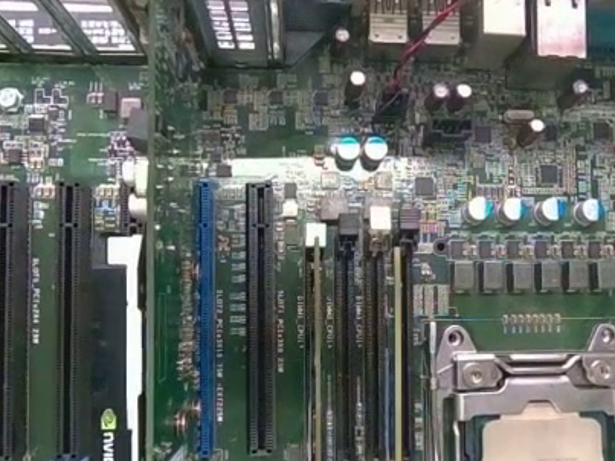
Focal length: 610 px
Give the depth of the motherboard at <511, 168> relative to the camera. (in meters) Answer: 0.216 m
Please tell me the depth of the spot at pixel <165, 228> as seen from the camera. (in meters) Answer: 0.150 m
What is the distance between the camera and the spot at pixel <550, 211> (meters)? Answer: 0.207 m
What distance separates the spot at pixel <573, 264> from the camera (meters)? Answer: 0.205 m
Estimate the distance between the camera and the spot at pixel <557, 374>. (in meters) Answer: 0.202 m
Figure out whether the spot at pixel <598, 428> or the spot at pixel <138, 211> is nearer the camera. Answer: the spot at pixel <138, 211>
How far does the spot at pixel <188, 211> lie from the point of view of this shot (meters)? Answer: 0.177 m
